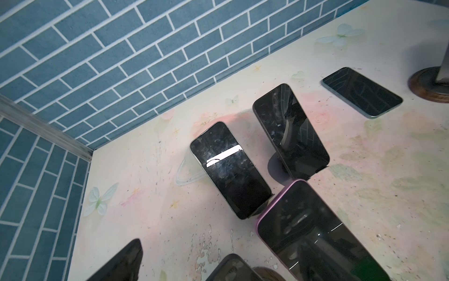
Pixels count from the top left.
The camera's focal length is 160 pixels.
> For a vector drawn from the purple-edged phone @ column 301, row 230 to the dark phone @ column 223, row 159 in image coordinates, does its horizontal component point left or right?
left
> When the wrist drifts right in the image from above the dark phone @ column 223, row 159, is it going toward or away from the purple-edged phone @ column 301, row 230?
toward
> Using screen coordinates where y increases downward, is the dy needed to move a cursor from the purple-edged phone @ column 301, row 230 to the glossy phone @ column 278, row 110 negative or positive?
negative
